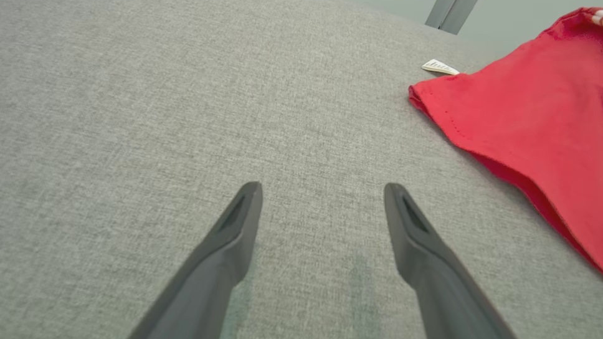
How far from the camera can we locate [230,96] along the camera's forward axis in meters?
0.176

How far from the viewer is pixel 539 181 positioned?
16.5cm

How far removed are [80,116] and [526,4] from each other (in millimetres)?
754

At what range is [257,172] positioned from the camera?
147 millimetres

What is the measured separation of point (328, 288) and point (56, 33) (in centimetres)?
21.8

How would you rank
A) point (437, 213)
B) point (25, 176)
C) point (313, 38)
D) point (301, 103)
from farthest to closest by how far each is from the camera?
point (313, 38), point (301, 103), point (437, 213), point (25, 176)

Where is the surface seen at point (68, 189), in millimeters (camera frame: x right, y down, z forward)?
(-95, 8, 125)

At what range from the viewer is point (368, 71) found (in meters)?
0.224

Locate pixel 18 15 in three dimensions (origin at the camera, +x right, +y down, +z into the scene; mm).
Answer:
(-182, -99, 194)

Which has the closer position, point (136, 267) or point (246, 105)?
point (136, 267)

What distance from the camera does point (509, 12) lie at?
1.913 feet

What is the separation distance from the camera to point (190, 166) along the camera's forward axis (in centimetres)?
14.3

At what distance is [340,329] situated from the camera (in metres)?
0.113

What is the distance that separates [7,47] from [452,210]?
26.4 centimetres

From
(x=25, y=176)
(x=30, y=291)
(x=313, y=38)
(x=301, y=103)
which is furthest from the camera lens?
(x=313, y=38)

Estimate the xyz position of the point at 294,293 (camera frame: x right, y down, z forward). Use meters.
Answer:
(-0.002, 0.048, 0.117)

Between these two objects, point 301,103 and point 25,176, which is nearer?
point 25,176

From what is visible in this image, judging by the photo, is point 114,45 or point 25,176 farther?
point 114,45

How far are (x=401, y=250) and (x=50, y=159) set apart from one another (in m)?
0.147

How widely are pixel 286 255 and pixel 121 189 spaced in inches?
2.94

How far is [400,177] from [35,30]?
23.5cm

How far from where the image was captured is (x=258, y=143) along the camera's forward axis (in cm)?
15.9

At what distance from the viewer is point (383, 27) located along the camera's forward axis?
0.290m
